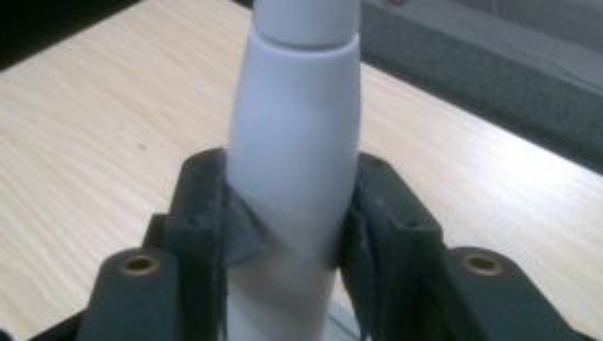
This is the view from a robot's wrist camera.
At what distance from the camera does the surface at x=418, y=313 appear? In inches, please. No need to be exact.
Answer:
3
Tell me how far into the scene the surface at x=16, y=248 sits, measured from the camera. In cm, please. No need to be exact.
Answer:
30
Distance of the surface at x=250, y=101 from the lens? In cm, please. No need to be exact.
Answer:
8
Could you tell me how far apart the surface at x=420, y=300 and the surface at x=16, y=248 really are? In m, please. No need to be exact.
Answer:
0.31
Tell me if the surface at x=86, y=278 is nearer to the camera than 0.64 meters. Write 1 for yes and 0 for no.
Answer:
1
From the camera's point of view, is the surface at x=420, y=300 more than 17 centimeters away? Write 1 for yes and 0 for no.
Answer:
0
